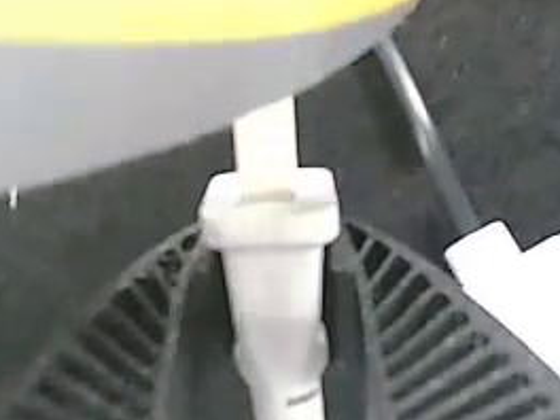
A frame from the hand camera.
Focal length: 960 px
The distance from the camera to the held plug located at (272, 323) is 11.7 cm.
The camera sees the point at (444, 310) at a depth of 10.7 cm.
A string stretched from the point at (376, 170) to the held plug located at (272, 323) would measure 6.6 cm.
The point at (541, 141) lies at roughly 18.1 cm from the camera.
The point at (376, 170) is at a depth of 17.8 cm.
The range from the camera to the point at (32, 387) is 9.8 cm.
The point at (478, 353) is at a depth of 10.1 cm.
The depth of the point at (361, 255) is 11.9 cm.
